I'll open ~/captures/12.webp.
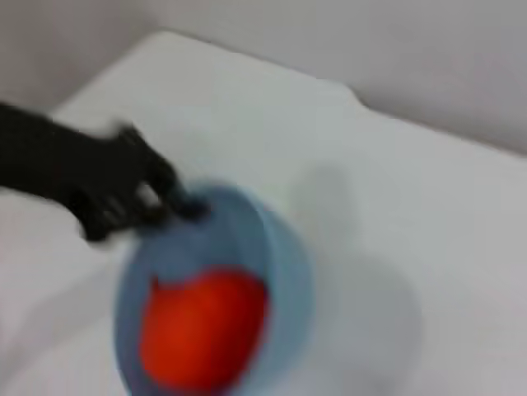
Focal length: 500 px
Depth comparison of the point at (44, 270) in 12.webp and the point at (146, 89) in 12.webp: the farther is the point at (146, 89) in 12.webp.
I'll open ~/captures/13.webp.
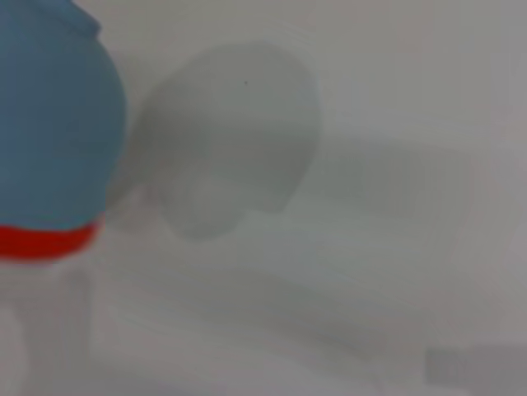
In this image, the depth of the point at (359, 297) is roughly 28.0 centimeters.
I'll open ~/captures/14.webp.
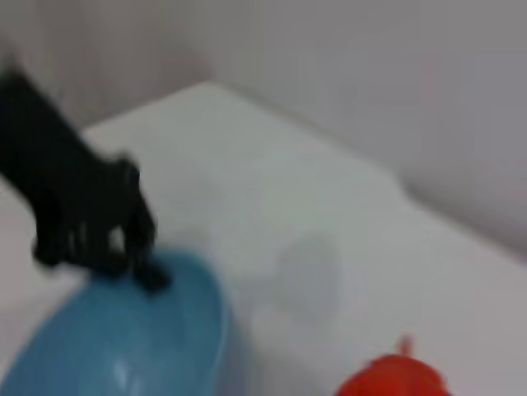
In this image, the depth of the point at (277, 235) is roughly 44.8 centimeters.
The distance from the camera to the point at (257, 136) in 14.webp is 58.6 centimeters.
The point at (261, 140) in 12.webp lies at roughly 56.1 centimeters from the camera.
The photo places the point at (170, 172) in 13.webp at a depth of 35.1 centimeters.
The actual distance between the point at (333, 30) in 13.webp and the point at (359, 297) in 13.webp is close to 18.1 centimeters.
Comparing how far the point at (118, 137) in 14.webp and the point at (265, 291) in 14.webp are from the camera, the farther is the point at (118, 137) in 14.webp.
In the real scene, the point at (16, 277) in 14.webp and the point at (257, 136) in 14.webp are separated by 29.0 centimeters, point to point.
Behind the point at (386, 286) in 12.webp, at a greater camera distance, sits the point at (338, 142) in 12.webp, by 11.9 centimeters.
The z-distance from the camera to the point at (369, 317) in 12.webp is 38.7 centimeters.
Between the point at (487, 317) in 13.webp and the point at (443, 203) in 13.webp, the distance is 6.4 centimeters.
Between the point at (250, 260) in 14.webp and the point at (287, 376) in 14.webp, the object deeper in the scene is the point at (250, 260) in 14.webp.
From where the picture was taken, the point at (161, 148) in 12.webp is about 61.3 centimeters away.
